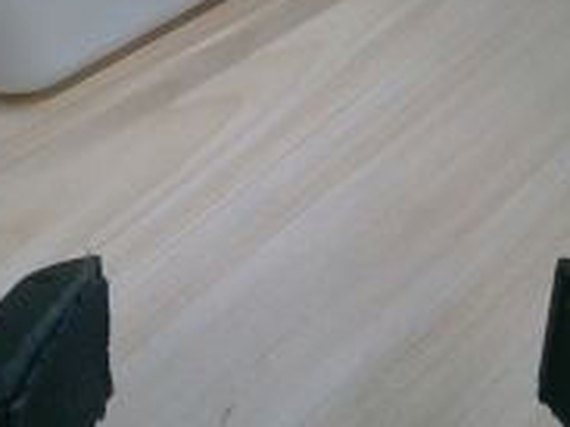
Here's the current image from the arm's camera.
In terms of depth, which comes first from the camera: pixel column 400, row 179 or pixel column 275, row 397? Use a full sentence. Answer: Weighing pixel column 400, row 179 against pixel column 275, row 397 for camera distance, the nearer is pixel column 275, row 397.
How far off is pixel column 166, row 17 from pixel column 400, row 179? (Unit: cm) A rough figure will do. Use a full sentence. Answer: The distance from pixel column 400, row 179 to pixel column 166, row 17 is 10 centimeters.
Please report the distance between the lens and pixel column 406, row 132. (Unit: cm) A rough figure will do. Use a full sentence. Answer: In camera coordinates, pixel column 406, row 132 has a depth of 22 centimeters.
Is pixel column 359, row 416 further back in the scene than pixel column 63, row 57? Answer: no
please estimate depth for pixel column 166, row 17
(Unit: cm) A rough figure will do. Use a full sentence. Answer: The range from the camera to pixel column 166, row 17 is 24 centimeters.
Pixel column 499, row 197 is how far from the camera? (Unit: cm) A rough figure will do. Use a full sentence. Answer: The depth of pixel column 499, row 197 is 20 centimeters.
Find the distance between pixel column 359, row 416 and pixel column 499, row 197. (Unit: cm) A rough figure will do. Use a full sentence. Answer: The distance from pixel column 359, row 416 to pixel column 499, row 197 is 8 centimeters.
Distance of pixel column 63, row 57 relative to pixel column 406, row 132? (Unit: cm) A rough figure will do. Use a full sentence. Answer: The estimated distance from pixel column 63, row 57 to pixel column 406, row 132 is 11 centimeters.
